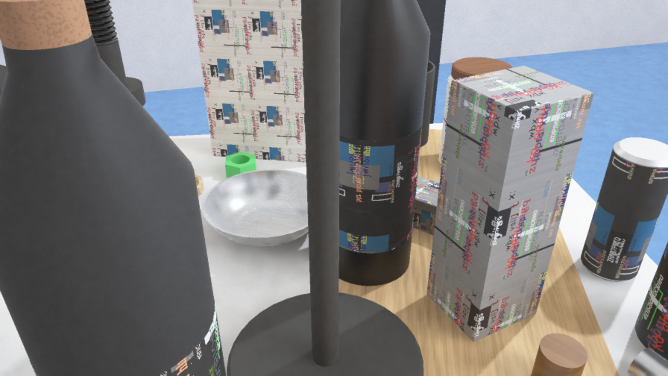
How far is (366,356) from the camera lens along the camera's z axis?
0.426m

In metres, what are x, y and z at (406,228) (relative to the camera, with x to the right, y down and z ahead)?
(0.068, 0.038, 0.502)

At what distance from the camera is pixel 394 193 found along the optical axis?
0.468 m

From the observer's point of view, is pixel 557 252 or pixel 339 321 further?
pixel 557 252

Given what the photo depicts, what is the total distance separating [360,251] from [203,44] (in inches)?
13.65

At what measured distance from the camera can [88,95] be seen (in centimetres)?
19.4

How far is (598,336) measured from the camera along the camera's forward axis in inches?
18.18

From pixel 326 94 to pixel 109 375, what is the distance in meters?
0.177

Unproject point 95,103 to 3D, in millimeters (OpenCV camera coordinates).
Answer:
(-87, -31, 196)

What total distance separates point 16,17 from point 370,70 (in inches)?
10.52

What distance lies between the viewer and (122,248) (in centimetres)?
20.1

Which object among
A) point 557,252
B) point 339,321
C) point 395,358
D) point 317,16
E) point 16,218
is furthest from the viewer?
point 557,252

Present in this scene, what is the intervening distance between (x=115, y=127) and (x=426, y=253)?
41.3cm

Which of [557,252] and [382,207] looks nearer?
[382,207]

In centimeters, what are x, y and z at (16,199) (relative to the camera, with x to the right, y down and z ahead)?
(-11.3, 0.4, 19.1)

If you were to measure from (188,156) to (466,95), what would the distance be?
470 millimetres

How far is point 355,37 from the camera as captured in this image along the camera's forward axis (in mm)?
400

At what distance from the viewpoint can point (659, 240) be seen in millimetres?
2129

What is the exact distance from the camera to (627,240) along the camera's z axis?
494mm

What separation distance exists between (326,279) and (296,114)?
0.365m

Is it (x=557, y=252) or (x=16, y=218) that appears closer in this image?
(x=16, y=218)

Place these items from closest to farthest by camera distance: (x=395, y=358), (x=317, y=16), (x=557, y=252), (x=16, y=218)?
(x=16, y=218) → (x=317, y=16) → (x=395, y=358) → (x=557, y=252)

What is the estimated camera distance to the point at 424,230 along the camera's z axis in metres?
0.591
